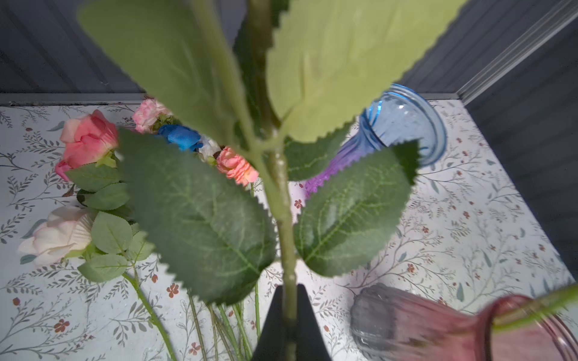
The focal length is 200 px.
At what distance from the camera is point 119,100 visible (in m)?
0.409

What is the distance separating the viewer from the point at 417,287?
1.234 ft

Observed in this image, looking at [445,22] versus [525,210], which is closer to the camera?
[445,22]

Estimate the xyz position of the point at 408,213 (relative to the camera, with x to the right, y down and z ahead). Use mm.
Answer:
(256, 66, 435)

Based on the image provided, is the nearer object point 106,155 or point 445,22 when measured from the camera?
point 445,22

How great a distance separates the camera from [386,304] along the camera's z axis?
271 mm

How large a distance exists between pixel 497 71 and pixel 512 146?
208 mm

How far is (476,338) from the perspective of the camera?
15.5 centimetres

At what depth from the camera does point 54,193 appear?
312 millimetres

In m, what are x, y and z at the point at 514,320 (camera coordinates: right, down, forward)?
(0.172, 0.100, 0.154)

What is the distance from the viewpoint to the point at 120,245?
0.938ft

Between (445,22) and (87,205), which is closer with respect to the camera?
(445,22)

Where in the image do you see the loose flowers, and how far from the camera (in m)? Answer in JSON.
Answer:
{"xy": [87, 141], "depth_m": 0.275}

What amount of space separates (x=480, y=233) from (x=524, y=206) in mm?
188

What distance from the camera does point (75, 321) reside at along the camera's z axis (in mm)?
263

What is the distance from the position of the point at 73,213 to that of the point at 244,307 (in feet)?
0.860

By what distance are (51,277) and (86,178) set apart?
13.2 centimetres

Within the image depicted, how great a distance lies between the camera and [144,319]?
0.911 feet

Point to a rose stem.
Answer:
(283, 199)
